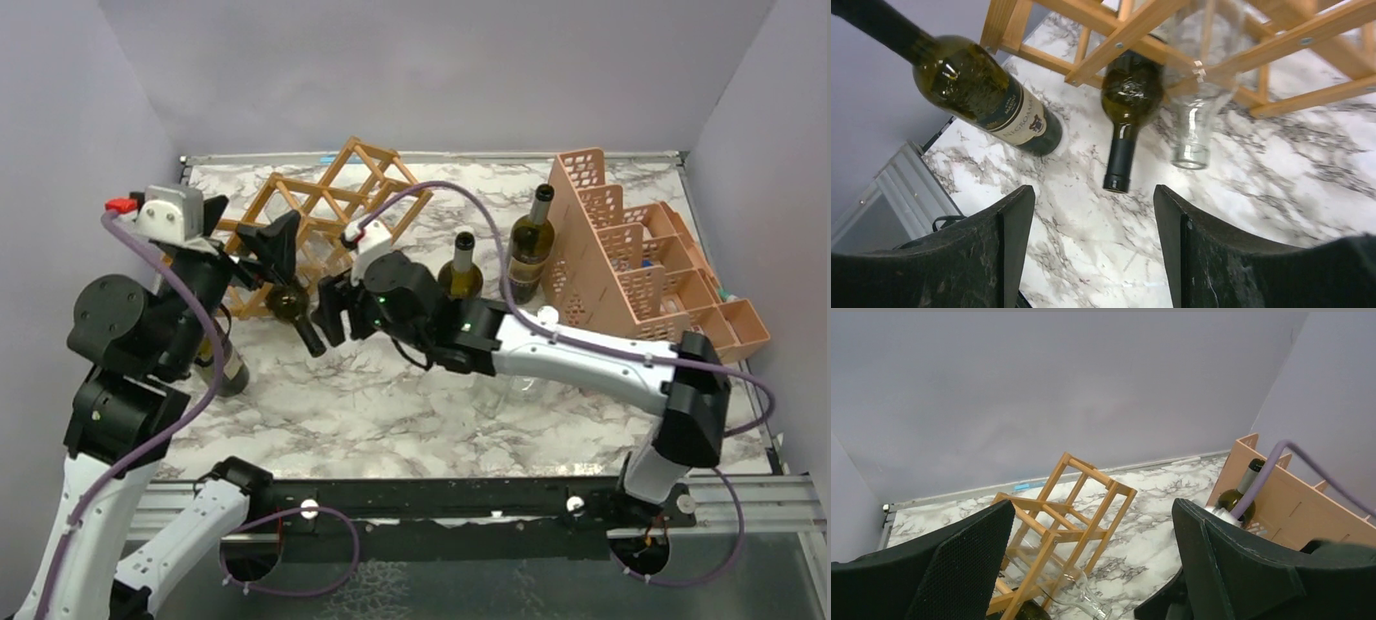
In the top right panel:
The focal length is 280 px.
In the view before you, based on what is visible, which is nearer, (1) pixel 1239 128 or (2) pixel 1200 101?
(2) pixel 1200 101

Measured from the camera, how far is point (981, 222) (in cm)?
9.4

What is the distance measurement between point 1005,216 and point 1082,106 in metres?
0.346

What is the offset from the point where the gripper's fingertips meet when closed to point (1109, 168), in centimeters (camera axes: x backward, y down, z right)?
(-15.4, -0.5, 1.0)

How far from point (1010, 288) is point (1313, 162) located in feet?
1.189

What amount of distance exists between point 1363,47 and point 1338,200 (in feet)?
0.531

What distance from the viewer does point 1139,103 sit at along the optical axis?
304mm

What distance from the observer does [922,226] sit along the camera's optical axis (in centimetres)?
45.8

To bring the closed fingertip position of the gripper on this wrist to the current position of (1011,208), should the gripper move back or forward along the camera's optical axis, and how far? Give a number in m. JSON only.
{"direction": "back", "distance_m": 0.037}

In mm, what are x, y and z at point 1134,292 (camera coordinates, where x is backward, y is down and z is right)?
(-343, 170, 36)

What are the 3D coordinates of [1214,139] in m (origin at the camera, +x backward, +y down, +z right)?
(-0.368, -0.021, 0.145)

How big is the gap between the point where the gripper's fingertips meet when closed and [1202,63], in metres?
0.148

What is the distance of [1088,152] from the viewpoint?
16.26 inches

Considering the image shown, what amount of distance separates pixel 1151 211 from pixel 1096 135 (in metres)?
0.138

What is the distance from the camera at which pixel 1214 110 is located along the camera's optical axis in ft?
0.777

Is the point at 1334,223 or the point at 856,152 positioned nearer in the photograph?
the point at 1334,223

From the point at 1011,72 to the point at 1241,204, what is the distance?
42.5cm

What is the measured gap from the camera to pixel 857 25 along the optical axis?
0.194 m

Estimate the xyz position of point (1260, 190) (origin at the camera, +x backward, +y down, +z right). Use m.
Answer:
(-0.336, 0.042, 0.188)

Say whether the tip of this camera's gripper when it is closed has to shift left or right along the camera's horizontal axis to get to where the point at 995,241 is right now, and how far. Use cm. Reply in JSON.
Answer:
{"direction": "left", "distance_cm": 3.3}

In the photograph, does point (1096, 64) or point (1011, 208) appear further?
point (1096, 64)

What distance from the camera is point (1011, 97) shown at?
0.303 metres

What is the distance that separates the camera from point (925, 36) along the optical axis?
23.1 cm

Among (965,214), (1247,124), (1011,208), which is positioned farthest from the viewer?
(965,214)

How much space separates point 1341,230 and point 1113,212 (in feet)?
0.852

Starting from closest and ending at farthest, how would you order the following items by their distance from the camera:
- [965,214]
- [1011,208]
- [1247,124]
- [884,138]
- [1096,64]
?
[1011,208] → [1096,64] → [1247,124] → [965,214] → [884,138]

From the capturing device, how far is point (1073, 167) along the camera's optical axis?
412 millimetres
